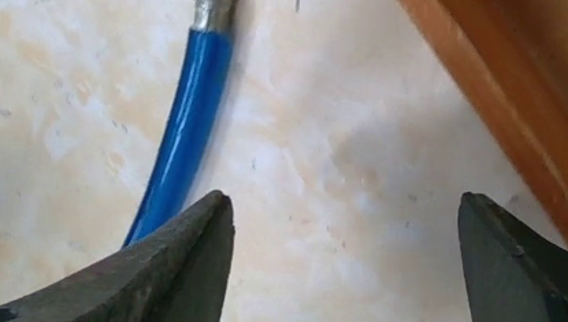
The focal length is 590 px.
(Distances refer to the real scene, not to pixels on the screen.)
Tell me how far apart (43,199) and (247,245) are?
9.8cm

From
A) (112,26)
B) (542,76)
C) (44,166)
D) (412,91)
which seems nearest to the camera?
(542,76)

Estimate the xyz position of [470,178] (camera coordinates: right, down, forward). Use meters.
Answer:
(0.051, 0.005, 0.157)

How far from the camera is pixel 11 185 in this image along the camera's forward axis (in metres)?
0.262

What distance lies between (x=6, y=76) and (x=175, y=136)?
0.093m

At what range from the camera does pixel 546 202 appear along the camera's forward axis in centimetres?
10.2

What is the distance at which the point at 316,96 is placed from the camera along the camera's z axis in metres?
0.177

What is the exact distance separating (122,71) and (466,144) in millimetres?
124

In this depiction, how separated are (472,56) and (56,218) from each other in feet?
0.647

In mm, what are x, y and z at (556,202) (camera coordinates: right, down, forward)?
(48, 7, 101)

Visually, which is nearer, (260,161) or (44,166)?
(260,161)

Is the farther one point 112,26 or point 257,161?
point 112,26

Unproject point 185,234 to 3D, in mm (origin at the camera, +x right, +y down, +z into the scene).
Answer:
(-18, 14, 115)

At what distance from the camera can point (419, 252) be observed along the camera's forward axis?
0.170m

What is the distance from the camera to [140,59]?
0.688 ft

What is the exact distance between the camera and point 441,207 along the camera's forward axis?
16.3 centimetres

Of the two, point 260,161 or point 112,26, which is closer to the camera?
point 260,161

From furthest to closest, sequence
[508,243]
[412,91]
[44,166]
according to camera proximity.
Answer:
[44,166] → [412,91] → [508,243]

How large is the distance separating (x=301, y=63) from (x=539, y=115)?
82 mm

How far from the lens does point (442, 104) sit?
0.513 ft

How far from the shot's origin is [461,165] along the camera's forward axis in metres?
0.157

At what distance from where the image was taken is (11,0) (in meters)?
0.237

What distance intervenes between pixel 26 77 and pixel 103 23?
47mm
